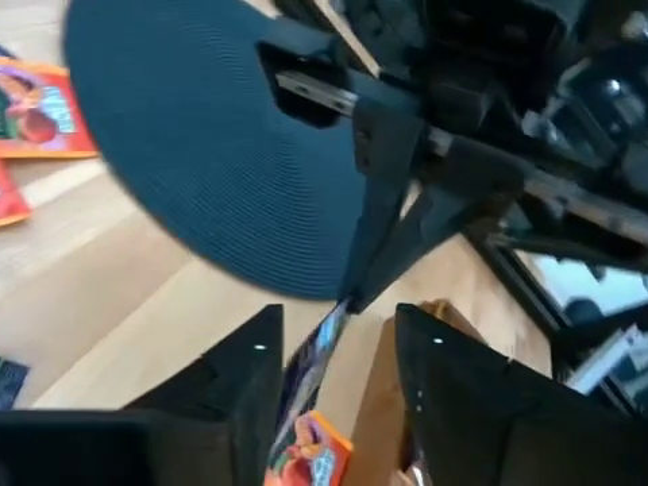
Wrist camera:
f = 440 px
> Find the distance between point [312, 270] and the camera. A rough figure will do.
about 38 cm
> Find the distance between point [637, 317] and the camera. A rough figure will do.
about 63 cm
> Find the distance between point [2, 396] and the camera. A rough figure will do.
about 19 cm
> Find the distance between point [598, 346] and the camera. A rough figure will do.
about 66 cm
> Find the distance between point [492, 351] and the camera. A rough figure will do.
about 8 cm
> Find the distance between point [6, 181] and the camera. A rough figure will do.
about 23 cm
